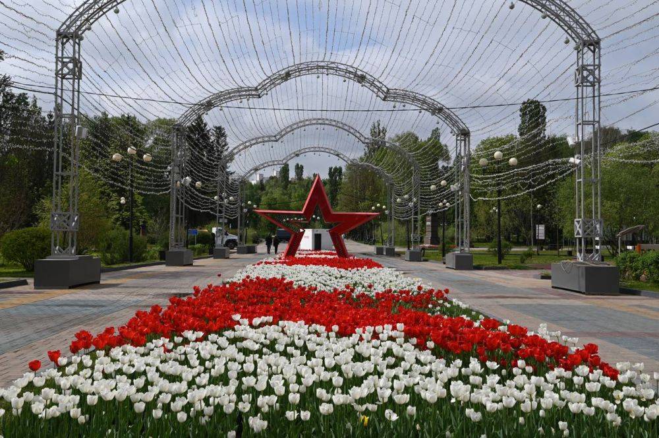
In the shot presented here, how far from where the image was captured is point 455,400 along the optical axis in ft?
11.0

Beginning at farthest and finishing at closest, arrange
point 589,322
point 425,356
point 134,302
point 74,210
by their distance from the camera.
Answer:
point 74,210 → point 134,302 → point 589,322 → point 425,356

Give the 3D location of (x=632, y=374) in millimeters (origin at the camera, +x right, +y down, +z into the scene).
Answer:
(2158, 1106, 3771)

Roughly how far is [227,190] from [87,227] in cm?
2303

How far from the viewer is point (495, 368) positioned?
4.36 meters

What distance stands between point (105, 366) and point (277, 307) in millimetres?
3621

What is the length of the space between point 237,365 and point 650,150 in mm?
59075

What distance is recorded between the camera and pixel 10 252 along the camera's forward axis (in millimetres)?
21719

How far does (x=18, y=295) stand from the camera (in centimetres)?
1420

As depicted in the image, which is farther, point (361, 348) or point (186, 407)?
point (361, 348)

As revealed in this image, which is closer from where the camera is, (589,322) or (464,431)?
(464,431)

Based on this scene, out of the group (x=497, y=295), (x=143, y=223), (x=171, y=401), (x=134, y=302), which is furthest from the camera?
(x=143, y=223)

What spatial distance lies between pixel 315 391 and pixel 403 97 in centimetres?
2769

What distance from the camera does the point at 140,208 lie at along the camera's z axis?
201ft

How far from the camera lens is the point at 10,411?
3648 mm

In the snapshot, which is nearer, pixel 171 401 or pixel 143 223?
pixel 171 401

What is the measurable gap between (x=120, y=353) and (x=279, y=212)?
22.6m

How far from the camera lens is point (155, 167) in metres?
62.2

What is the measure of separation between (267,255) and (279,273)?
2673cm

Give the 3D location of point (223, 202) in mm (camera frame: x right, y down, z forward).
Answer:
(-8049, -1229, 40281)

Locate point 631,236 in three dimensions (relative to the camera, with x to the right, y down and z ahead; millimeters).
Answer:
(32591, 1884, 57094)

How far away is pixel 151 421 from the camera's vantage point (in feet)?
10.2

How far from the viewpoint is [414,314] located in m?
6.19
